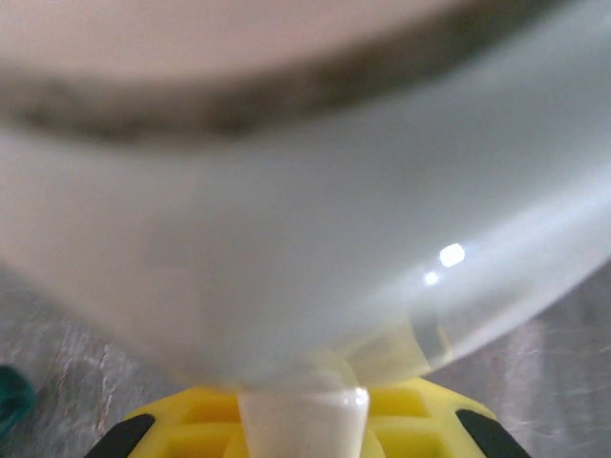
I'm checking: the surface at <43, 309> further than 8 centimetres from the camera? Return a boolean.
True
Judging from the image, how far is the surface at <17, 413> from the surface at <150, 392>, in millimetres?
47 millimetres
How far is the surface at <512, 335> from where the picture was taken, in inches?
6.9 inches
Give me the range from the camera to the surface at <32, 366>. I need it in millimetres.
166 millimetres
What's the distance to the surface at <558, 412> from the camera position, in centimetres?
16.6 centimetres
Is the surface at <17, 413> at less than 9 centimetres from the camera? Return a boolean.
False
